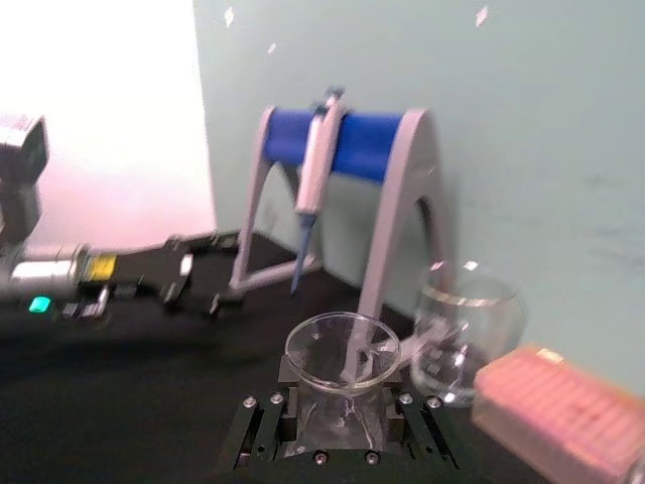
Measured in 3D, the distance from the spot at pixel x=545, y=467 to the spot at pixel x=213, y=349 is 35.2 cm.
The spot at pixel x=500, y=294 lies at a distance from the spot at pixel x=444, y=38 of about 27.4 cm.
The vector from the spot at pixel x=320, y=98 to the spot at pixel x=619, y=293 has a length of 47.1 cm.
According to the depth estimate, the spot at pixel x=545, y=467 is 31.0 cm from the camera.
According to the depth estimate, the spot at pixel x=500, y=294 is 37.6 cm from the camera.
